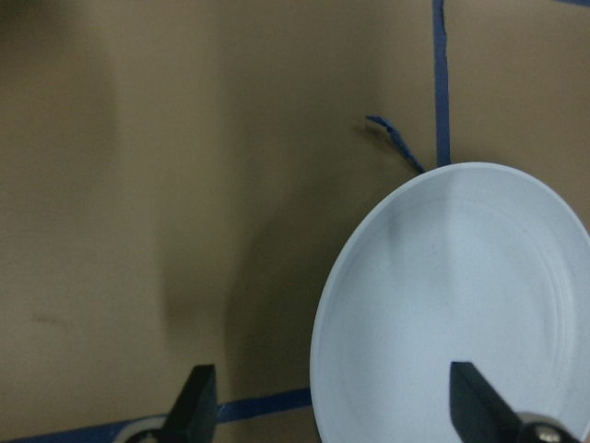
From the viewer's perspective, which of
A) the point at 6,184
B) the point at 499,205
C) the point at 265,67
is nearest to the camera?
the point at 6,184

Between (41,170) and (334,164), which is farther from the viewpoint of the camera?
(334,164)

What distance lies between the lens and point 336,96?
0.241 metres

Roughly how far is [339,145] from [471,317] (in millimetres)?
130

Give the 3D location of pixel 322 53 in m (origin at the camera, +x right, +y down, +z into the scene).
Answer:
(0.011, -0.091, 0.236)

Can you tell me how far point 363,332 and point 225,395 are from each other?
8.4 cm

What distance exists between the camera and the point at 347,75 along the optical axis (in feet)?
0.791

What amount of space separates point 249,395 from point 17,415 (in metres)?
0.115

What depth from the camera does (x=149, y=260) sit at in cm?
22.1

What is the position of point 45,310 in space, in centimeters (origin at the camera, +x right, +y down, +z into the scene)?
(-12.5, 4.4, 20.9)

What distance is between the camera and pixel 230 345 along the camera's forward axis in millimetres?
237

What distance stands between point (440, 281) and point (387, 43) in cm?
14.0

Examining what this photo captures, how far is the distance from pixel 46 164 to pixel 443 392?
24.7 centimetres

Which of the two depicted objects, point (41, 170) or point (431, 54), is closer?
point (41, 170)

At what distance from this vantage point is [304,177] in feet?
0.787

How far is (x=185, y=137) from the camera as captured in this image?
22.0 centimetres

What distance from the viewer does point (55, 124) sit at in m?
0.201

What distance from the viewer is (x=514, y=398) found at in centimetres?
26.5

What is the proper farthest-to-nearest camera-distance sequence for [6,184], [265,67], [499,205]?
1. [499,205]
2. [265,67]
3. [6,184]

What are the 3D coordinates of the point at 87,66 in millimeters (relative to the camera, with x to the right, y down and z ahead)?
(-101, -72, 202)

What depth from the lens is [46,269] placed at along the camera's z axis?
208mm

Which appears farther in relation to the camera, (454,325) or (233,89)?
(454,325)

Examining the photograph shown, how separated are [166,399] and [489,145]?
0.797 ft
